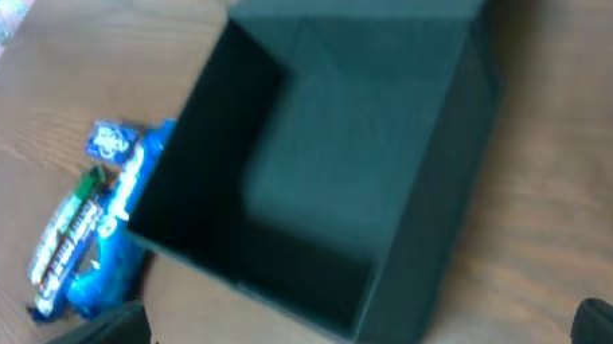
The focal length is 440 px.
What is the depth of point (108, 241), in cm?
36.0
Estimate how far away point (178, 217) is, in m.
0.33
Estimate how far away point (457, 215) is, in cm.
27.0
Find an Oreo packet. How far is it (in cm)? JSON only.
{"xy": [100, 269], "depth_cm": 35.4}
